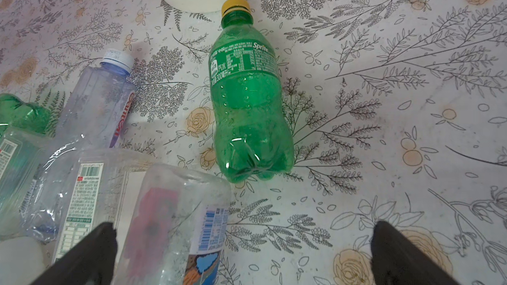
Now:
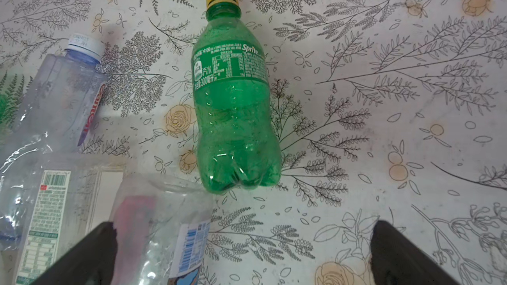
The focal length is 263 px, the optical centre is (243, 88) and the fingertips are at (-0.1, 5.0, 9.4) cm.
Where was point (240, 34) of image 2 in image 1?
[251, 34]
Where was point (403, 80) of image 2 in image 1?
[411, 69]
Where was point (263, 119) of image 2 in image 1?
[275, 109]
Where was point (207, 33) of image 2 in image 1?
[222, 37]
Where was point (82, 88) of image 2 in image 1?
[113, 99]
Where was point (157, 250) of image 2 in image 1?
[178, 229]
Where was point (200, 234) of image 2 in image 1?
[218, 218]
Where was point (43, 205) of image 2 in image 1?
[79, 194]
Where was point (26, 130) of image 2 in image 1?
[66, 133]
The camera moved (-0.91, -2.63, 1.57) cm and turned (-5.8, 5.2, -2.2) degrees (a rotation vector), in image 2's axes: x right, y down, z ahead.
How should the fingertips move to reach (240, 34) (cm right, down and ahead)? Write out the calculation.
Match in image 1: (251, 34)
Lens distortion: small
Without the rotation = (251, 34) rotated by (5.8, -5.2, 2.2) degrees = (230, 5)
Disparity in y = 5 - 34 = -29 px
Pixels from centre = 5 - 88 = -83 px
Depth = (focal length * move down - pixels from centre * move ahead) / disparity = (263 * (-2.63) - (-83) * 1.57) / (-29) = (-691.69 - (-130.31)) / (-29) = -561.38 / (-29) = 19.4 cm
Right of the camera: about -0.3 cm
Down from the camera: about -3.8 cm
From the fingertips = (right, down, depth) - fingertips = (-0.3, -3.8, 19.4) - (-0.1, 5.0, 9.4) = (-0.2, -8.8, 10.0) cm
Would closing now pinch that exact spot? no
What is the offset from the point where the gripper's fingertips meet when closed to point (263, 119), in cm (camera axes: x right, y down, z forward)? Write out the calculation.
Match in image 1: (275, 109)
Lens distortion: small
Without the rotation = (275, 109) rotated by (5.8, -5.2, 2.2) degrees = (251, 83)
Disparity in y = 83 - 119 = -36 px
Pixels from centre = 83 - 88 = -5 px
Depth = (focal length * move down - pixels from centre * move ahead) / disparity = (263 * (-2.63) - (-5) * 1.57) / (-36) = (-691.69 - (-7.85)) / (-36) = -683.84 / (-36) = 19.0 cm
Right of the camera = (x - centre x) * depth / focal length = (263 - 243) * 19.0 / 263 = 1.4 cm
Down from the camera = (y - centre y) * depth / focal length = (119 - 88) * 19.0 / 263 = 2.2 cm
From the fingertips = (right, down, depth) - fingertips = (1.4, 2.2, 19.0) - (-0.1, 5.0, 9.4) = (1.5, -2.8, 9.6) cm
Would closing now pinch that exact spot? no
